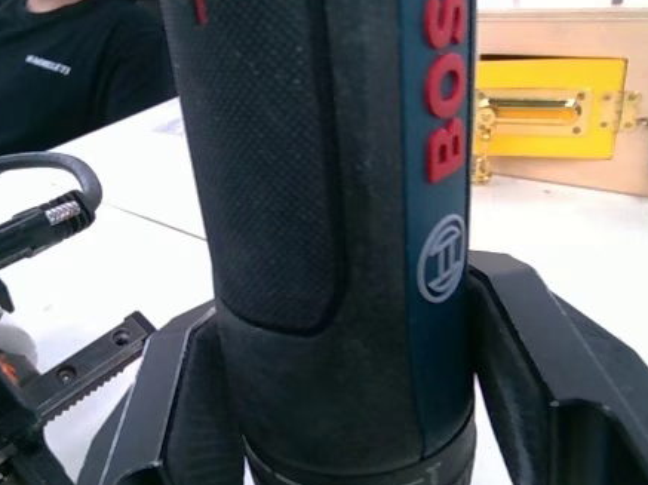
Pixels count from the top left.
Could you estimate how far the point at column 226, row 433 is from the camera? 8.1 cm
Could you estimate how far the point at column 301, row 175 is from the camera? 6.0 cm
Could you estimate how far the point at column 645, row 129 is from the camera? 38.4 cm
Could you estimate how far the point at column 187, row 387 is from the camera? 7.1 cm
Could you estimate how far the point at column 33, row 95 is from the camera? 86.7 cm
